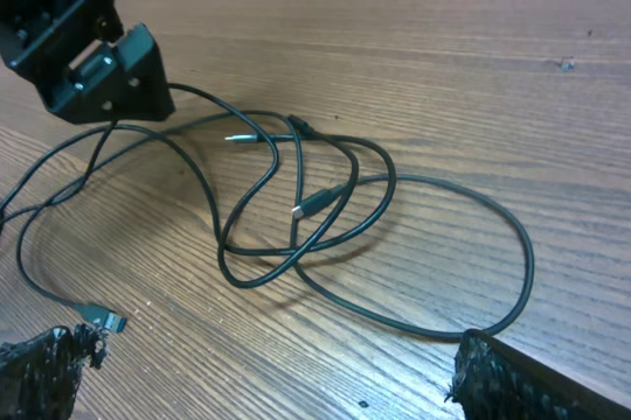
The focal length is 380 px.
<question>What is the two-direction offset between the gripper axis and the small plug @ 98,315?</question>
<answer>13.8 cm to the left, then 12.8 cm down.</answer>
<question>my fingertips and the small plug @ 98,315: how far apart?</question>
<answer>Roughly 24.7 cm.</answer>
